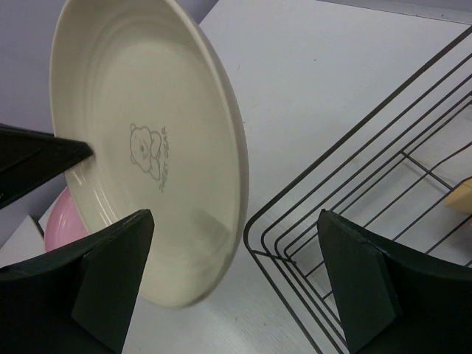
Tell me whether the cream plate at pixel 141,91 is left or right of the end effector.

Left.

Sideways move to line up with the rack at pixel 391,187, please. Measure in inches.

7.8 inches to the right.

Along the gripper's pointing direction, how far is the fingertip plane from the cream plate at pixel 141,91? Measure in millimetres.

75 millimetres.

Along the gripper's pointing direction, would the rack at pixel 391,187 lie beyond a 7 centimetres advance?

Yes.

